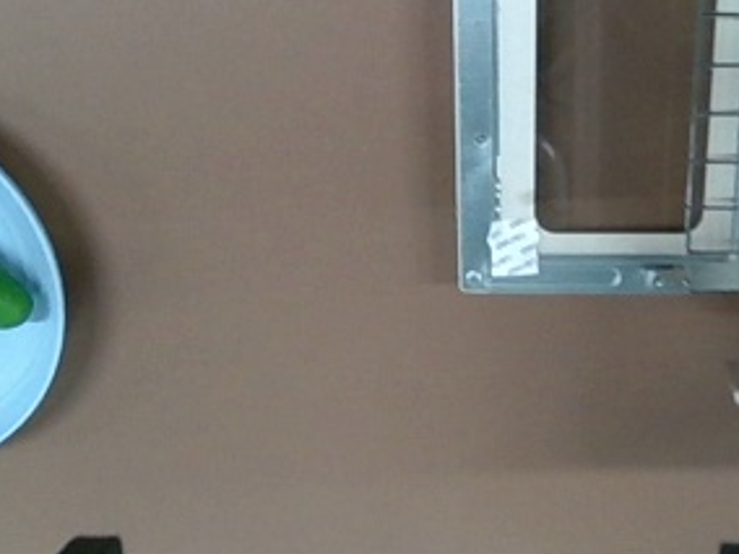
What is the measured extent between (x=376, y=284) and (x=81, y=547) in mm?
437

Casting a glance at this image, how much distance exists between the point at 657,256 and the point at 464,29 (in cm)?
15.6

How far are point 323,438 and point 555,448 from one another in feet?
0.455

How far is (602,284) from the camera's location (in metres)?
0.521

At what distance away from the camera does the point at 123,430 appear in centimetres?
62.8

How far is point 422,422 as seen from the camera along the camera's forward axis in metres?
0.606

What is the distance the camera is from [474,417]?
1.974ft

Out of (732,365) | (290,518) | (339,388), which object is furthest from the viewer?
(290,518)

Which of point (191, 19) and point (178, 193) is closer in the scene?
point (191, 19)

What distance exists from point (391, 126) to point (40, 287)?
215 millimetres

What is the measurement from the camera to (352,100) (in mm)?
534

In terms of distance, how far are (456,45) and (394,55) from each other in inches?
1.91

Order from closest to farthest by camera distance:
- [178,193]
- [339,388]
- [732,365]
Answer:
[732,365], [178,193], [339,388]

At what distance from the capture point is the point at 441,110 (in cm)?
53.2

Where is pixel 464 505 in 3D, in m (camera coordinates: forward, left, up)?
(0.627, -0.060, -0.140)

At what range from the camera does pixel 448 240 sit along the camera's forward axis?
22.07 inches

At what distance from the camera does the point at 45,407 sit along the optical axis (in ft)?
2.054

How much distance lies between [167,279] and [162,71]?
0.119 m

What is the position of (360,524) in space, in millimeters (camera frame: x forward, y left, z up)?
(639, 4, -152)

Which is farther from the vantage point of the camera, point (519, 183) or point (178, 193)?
point (178, 193)

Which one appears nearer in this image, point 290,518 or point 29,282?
point 29,282

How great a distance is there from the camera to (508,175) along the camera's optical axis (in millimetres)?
507

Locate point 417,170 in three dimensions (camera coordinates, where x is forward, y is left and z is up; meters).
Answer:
(0.546, -0.027, 0.058)
